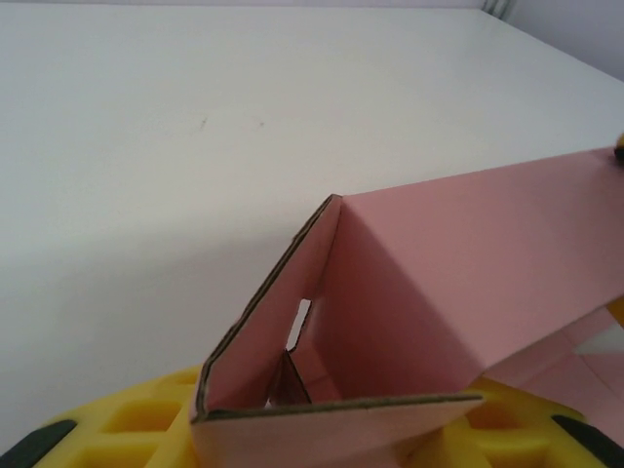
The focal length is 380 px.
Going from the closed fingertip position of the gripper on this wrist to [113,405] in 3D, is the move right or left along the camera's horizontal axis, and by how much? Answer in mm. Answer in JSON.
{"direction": "left", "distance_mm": 37}

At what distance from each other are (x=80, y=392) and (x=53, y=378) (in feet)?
0.04

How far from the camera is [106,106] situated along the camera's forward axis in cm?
25.5

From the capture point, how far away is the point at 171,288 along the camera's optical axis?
16.9 cm

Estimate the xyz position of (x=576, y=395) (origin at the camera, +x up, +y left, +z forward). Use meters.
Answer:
(-0.067, -0.112, 0.158)

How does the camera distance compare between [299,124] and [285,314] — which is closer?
[285,314]

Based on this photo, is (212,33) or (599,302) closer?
(599,302)

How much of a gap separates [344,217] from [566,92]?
489 mm

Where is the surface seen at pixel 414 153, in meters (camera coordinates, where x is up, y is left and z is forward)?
(0.060, -0.080, 0.284)

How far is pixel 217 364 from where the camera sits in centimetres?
6.1

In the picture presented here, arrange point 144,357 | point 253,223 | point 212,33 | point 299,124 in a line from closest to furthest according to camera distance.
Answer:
1. point 144,357
2. point 253,223
3. point 299,124
4. point 212,33

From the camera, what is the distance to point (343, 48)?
16.04 inches

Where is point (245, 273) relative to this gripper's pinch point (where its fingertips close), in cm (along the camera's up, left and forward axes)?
(1.6, 3.2, 8.9)

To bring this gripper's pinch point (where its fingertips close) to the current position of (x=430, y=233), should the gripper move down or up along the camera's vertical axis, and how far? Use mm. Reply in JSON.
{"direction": "up", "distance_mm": 35}

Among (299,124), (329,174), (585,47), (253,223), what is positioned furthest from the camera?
(585,47)

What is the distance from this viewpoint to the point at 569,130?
0.37 m

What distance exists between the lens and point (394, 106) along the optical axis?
33.3 cm

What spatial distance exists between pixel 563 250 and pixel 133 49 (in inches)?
13.84

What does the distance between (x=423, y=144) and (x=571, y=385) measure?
0.19 meters

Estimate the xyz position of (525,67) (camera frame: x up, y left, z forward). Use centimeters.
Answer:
(20.8, -27.1, 47.3)

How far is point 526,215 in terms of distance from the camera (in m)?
0.09

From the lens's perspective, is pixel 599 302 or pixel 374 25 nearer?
pixel 599 302

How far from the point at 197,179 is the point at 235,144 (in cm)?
4.4

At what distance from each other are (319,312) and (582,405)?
0.432 feet

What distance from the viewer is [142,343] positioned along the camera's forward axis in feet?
0.49

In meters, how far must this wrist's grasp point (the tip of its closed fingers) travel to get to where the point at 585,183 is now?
0.09

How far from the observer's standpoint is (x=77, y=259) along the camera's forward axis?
0.17 meters
